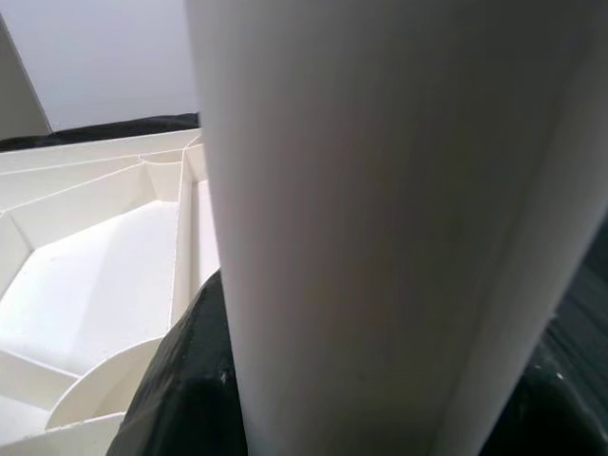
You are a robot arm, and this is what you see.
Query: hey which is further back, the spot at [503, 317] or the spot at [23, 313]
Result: spot at [23, 313]
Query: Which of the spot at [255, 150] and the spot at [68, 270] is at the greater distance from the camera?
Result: spot at [68, 270]
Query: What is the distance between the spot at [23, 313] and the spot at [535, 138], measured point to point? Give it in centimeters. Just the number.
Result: 24.4
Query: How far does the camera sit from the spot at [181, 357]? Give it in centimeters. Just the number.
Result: 6.0
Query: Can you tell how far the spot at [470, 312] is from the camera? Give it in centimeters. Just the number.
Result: 5.4
